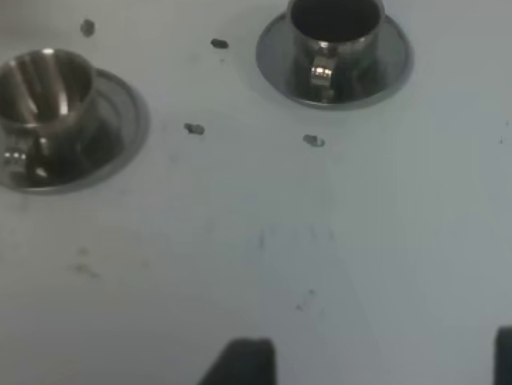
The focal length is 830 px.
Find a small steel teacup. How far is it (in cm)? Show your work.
Location: (39, 94)
Edge pixels: (30, 53), (62, 168)
Size in the image = √((62 - 30)² + (168 - 53)²) = 119 px
Real size ≈ 6.8 cm
Depth = focal length · real size / size in the image = 830 · 6.8 / 119 = 47.4 cm
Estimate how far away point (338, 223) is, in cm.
44.3
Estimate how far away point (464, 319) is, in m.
0.407
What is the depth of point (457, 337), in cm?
40.1
